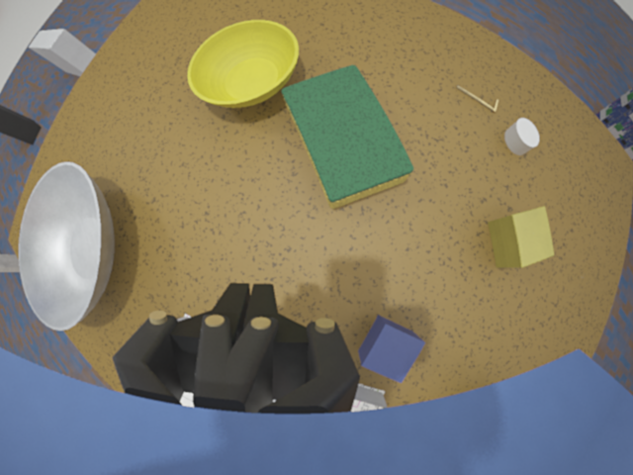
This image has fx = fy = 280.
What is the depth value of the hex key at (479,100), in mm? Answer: 230 mm
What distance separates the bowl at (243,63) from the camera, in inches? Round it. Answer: 10 in
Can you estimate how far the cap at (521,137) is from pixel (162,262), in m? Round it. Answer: 0.37 m
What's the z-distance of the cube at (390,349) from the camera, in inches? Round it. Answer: 7 in
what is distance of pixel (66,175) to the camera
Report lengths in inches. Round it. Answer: 8 in
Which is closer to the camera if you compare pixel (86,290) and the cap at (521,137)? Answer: the cap at (521,137)
